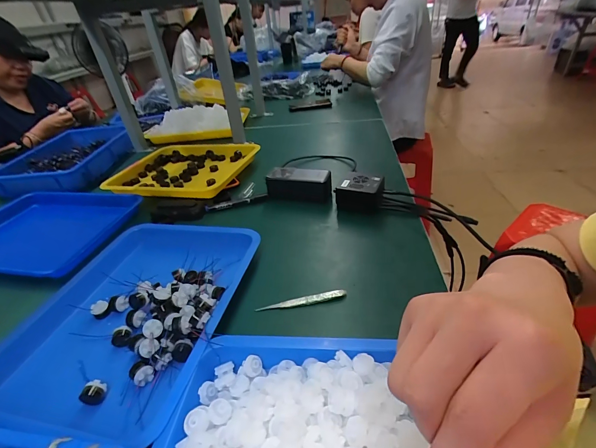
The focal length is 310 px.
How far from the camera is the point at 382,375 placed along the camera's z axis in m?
0.289

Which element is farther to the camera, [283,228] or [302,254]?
[283,228]

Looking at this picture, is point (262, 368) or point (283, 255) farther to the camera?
point (283, 255)

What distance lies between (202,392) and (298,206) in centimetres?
37.7

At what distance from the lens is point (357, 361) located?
0.300 metres

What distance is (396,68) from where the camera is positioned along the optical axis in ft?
4.572

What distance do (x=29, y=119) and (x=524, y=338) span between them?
157.3 cm

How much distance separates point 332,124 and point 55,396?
3.119 ft

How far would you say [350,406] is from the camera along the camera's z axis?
25.6cm

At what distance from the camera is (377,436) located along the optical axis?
0.766ft

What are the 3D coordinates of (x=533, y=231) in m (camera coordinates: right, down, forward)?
(0.722, 0.022, 0.940)

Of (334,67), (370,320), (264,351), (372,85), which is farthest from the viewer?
(334,67)

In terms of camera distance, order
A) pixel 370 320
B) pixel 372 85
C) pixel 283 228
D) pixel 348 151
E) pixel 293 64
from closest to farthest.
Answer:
pixel 370 320
pixel 283 228
pixel 348 151
pixel 372 85
pixel 293 64

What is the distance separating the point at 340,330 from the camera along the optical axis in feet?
1.309

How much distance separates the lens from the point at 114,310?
0.423 meters

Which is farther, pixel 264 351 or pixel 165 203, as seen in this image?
pixel 165 203

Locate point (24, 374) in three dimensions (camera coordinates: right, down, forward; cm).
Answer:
(-31.0, 17.0, 34.8)

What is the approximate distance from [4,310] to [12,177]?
0.437 meters

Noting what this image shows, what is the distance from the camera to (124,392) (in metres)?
0.331

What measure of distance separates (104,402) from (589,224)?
49.5cm

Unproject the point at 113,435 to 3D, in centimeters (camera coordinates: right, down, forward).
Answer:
(-17.6, 20.3, 29.5)

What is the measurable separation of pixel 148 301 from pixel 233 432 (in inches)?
9.07

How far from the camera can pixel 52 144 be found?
0.921m
